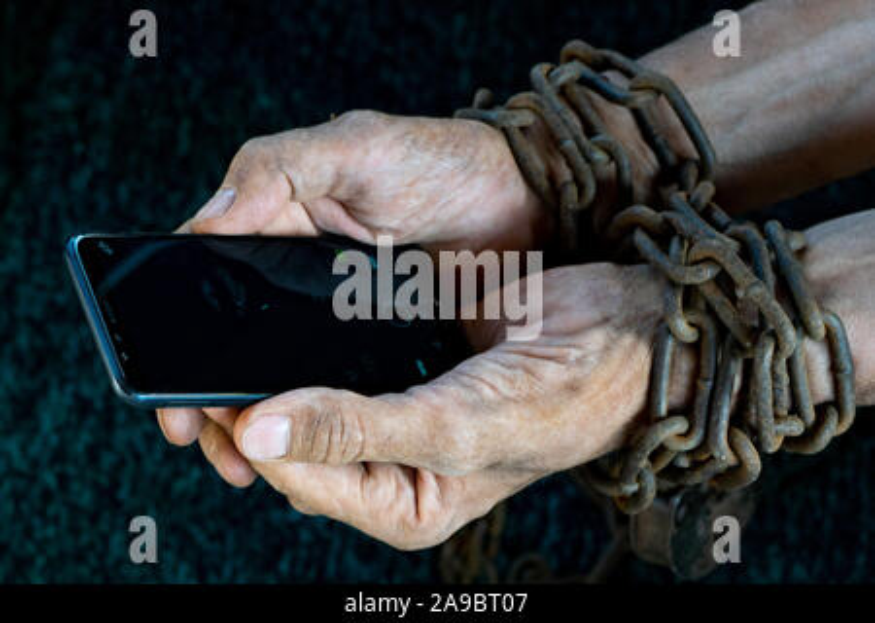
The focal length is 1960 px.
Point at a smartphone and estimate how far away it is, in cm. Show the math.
Pixel: (242, 320)
Opposite edges: (78, 293), (467, 351)
Size in pixels = √((467 − 78)² + (351 − 293)²) = 393 px
Actual size ≈ 14.5 cm
Depth = focal length × actual size / size in pixels = 1960 × 14.5 / 393 = 72.3 cm
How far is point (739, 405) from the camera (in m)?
0.721
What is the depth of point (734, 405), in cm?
72.2
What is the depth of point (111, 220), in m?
1.059
